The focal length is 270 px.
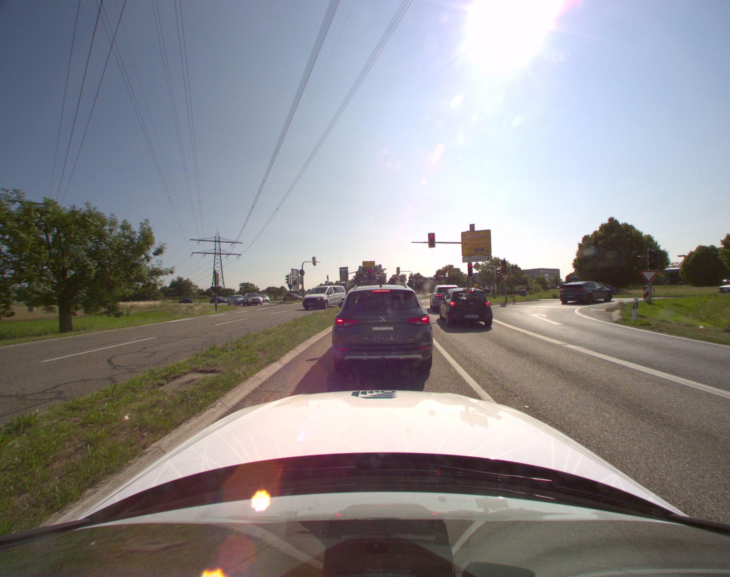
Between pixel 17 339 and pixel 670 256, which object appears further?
pixel 670 256

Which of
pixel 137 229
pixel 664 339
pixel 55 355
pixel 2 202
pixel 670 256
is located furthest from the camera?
pixel 670 256

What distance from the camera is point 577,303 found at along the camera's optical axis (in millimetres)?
19454

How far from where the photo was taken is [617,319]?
1129 centimetres

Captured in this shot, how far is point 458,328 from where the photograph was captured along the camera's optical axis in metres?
9.87

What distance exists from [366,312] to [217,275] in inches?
923

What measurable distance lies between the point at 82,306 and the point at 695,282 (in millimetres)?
112073

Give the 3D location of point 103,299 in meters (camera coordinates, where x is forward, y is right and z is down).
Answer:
(14.06, -13.73, 0.61)

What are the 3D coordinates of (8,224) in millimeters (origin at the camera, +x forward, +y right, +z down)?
(11026, -14613, -2463)

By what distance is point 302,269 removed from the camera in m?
37.7

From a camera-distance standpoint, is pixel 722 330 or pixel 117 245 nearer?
pixel 722 330

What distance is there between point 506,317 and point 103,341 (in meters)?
15.6

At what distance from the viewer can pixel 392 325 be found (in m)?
4.50

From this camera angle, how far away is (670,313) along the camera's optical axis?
12.3 meters

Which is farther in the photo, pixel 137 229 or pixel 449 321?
pixel 137 229

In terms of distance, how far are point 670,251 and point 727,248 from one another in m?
5.96

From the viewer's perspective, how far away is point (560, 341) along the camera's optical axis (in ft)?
24.2

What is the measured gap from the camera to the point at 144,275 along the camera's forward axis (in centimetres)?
1356

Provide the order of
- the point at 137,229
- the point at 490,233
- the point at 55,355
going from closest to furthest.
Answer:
the point at 55,355 → the point at 137,229 → the point at 490,233

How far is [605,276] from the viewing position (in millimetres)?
36900

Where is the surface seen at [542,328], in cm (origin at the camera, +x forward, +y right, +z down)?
(967, 611, 146)

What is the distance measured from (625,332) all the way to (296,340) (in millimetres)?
10328

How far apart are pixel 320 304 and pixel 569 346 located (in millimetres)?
17083
